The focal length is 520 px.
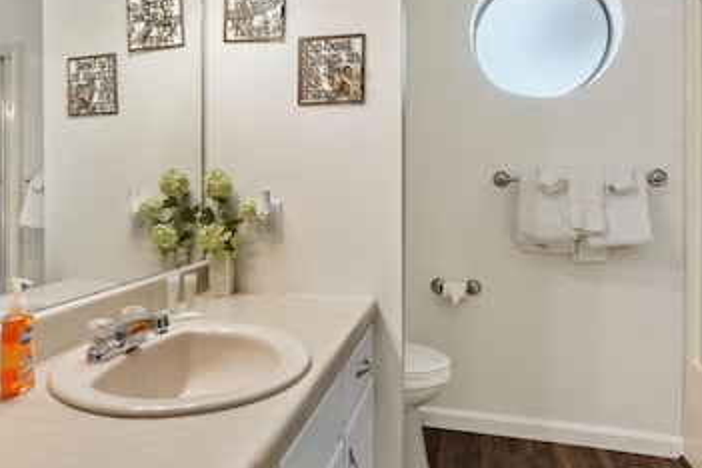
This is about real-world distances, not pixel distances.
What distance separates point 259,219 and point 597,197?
139cm

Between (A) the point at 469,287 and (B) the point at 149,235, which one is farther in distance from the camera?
(A) the point at 469,287

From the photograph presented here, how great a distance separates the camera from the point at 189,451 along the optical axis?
26.8 inches

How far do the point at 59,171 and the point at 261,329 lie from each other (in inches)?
22.4

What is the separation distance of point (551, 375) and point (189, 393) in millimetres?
1727

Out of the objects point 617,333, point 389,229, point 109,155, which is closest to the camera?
point 109,155

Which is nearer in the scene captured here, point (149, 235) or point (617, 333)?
point (149, 235)

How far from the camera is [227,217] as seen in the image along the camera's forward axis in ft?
5.25

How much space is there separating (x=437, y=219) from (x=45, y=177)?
1.70m

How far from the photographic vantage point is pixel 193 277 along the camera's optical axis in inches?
53.8

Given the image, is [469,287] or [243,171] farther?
[469,287]

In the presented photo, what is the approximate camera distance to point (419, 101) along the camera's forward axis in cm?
235

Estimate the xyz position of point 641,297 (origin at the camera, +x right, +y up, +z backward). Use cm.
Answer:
(119, -24, -227)

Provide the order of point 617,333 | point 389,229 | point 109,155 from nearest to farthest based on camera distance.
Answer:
point 109,155 → point 389,229 → point 617,333

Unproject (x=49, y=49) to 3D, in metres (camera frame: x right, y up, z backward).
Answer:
(-0.66, 0.41, -1.04)

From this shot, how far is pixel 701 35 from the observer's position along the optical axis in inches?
80.9

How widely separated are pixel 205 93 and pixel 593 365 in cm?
194

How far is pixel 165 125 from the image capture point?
1.44m

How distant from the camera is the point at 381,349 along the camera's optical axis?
5.13ft

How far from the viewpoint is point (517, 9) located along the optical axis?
242 cm

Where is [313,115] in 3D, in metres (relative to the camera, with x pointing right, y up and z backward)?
(-0.12, 0.36, -1.51)

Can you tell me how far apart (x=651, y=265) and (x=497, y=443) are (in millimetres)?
994

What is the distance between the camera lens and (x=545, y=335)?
93.1 inches
